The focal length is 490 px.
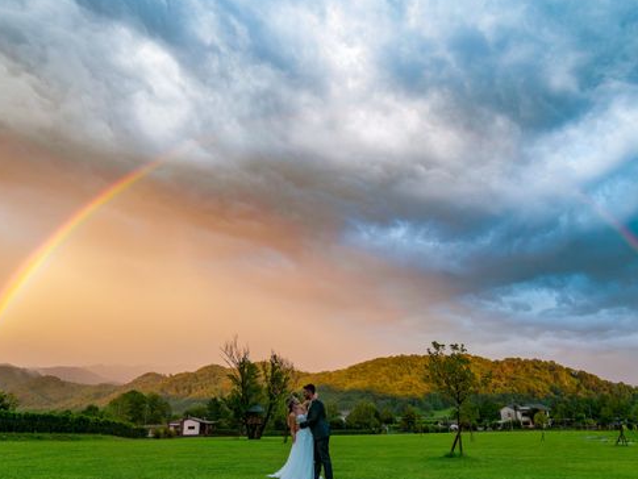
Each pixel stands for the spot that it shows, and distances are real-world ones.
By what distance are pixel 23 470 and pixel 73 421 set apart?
5588 cm

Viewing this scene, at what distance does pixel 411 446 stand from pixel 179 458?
21663 mm

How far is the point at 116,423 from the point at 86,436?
15631 mm

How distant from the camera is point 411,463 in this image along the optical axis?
21.4 m

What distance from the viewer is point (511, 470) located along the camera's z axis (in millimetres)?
18696

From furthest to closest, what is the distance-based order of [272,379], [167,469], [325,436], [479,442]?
1. [272,379]
2. [479,442]
3. [167,469]
4. [325,436]

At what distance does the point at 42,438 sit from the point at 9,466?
134 feet

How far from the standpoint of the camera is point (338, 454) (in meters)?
28.3

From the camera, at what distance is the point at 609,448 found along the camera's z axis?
38151mm

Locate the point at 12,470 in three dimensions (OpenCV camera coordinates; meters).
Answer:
(-10.72, 8.15, 16.75)

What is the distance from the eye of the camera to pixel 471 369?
2933 cm

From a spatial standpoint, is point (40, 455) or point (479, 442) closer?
point (40, 455)

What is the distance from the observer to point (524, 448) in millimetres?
37217

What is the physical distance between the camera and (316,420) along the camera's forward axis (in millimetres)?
13990

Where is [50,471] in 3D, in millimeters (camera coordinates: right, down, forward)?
(-9327, 8143, 16626)

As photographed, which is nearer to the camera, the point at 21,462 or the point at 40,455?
the point at 21,462

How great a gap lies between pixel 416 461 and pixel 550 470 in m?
6.28

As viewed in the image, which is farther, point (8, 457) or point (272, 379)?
point (272, 379)

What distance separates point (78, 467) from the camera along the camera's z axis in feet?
59.7

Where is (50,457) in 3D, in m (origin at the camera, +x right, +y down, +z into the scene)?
(-13.30, 10.90, 23.76)

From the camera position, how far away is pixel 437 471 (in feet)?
58.3

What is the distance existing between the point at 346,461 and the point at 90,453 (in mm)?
15379

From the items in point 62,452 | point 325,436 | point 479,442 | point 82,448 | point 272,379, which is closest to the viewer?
point 325,436
